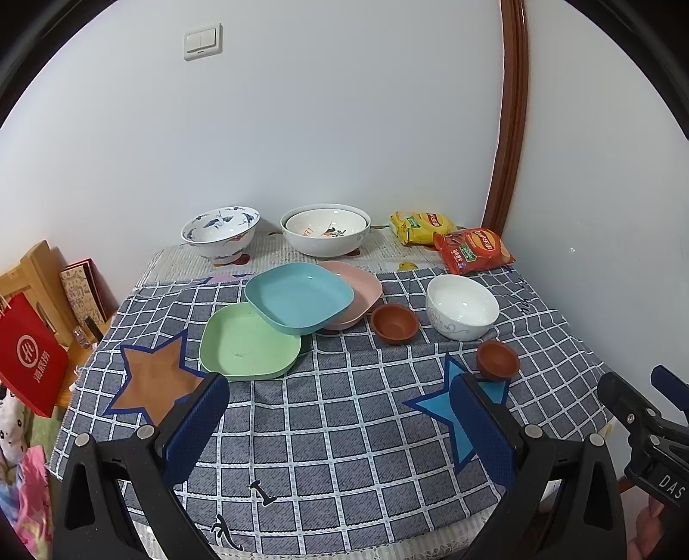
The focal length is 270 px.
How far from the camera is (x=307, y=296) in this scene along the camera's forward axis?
1.327ft

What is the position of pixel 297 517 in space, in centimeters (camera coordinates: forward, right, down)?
(19.4, -4.2, 21.4)

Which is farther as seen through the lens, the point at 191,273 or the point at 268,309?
the point at 191,273

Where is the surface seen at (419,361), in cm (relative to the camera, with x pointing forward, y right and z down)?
(35.2, 11.1, 8.6)

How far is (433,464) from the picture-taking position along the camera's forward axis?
24.1 centimetres

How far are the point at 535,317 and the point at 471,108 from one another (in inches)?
22.42

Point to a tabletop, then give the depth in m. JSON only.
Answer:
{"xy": [345, 430], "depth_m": 0.277}

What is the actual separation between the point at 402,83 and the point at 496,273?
516 mm

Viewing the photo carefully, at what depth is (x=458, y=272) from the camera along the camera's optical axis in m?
0.492

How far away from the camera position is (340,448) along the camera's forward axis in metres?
0.259

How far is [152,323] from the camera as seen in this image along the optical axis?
371 mm

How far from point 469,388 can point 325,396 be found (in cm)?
24.8

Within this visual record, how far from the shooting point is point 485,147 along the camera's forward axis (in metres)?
0.597

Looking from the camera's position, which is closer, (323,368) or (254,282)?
(323,368)

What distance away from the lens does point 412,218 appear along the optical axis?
0.606 m

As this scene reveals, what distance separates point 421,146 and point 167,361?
0.724 m

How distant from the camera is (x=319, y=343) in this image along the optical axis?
0.368 m

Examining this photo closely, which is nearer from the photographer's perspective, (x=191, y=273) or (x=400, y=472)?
(x=400, y=472)

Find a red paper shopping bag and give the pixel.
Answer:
[27,357]

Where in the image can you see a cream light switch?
[202,42]
